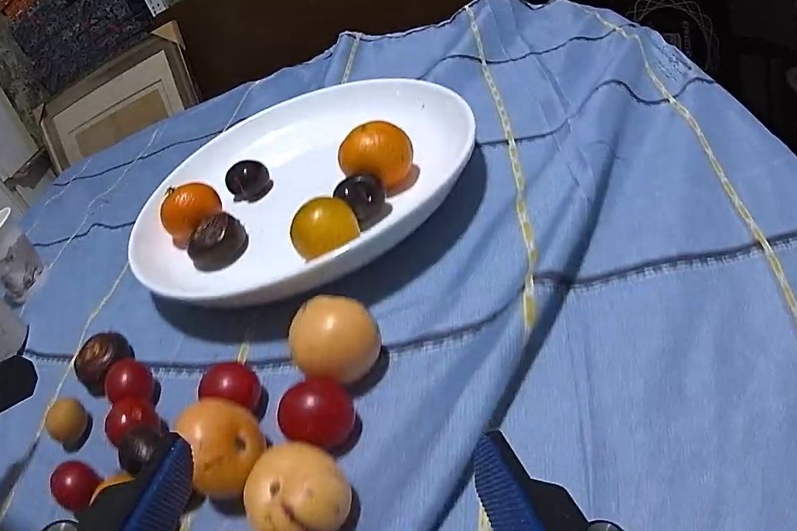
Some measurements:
Would pulling the dark fruit at [218, 240] to the right bring it closer to the centre of the photo?
Answer: yes
If the robot turns its camera a little to the left, does the dark fruit at [218, 240] move toward the middle of the view?
Answer: yes
